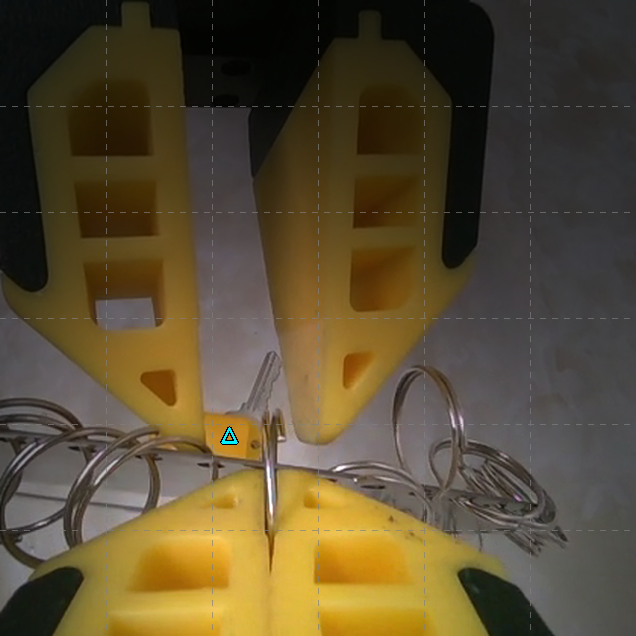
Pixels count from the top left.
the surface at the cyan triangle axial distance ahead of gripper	125 millimeters
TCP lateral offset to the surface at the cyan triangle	17 millimeters to the left
